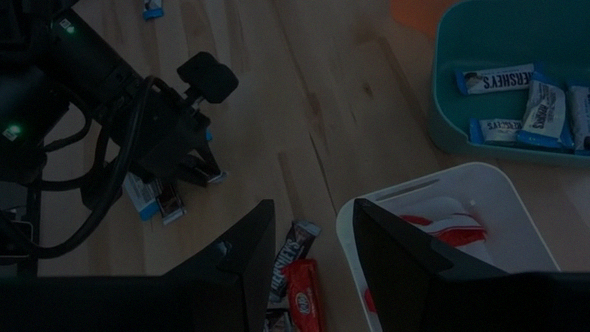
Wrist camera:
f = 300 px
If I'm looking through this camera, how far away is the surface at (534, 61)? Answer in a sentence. From the lens, the surface at (534, 61) is about 325 millimeters away.
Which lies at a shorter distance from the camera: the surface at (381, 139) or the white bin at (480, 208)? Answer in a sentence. Of the surface at (381, 139) and the white bin at (480, 208), nearest the camera position is the white bin at (480, 208).
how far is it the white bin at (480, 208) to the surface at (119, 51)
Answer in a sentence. A string stretched from the white bin at (480, 208) to the surface at (119, 51) would measure 519 millimeters.
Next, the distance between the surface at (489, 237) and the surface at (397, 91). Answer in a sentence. The surface at (489, 237) and the surface at (397, 91) are 182 millimeters apart.
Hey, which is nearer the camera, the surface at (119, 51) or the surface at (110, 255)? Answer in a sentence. Between the surface at (119, 51) and the surface at (110, 255), the one closer to the camera is the surface at (110, 255).
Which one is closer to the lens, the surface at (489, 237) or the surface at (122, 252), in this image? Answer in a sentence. Of the surface at (489, 237) and the surface at (122, 252), the camera is closer to the surface at (489, 237).
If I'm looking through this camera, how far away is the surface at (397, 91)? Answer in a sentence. The surface at (397, 91) sits 354 millimeters from the camera.
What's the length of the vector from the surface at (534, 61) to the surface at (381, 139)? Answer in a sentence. Going straight from the surface at (534, 61) to the surface at (381, 139) covers 187 millimeters.
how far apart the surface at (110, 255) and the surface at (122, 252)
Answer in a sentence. The real-world distance between the surface at (110, 255) and the surface at (122, 252) is approximately 17 millimeters.
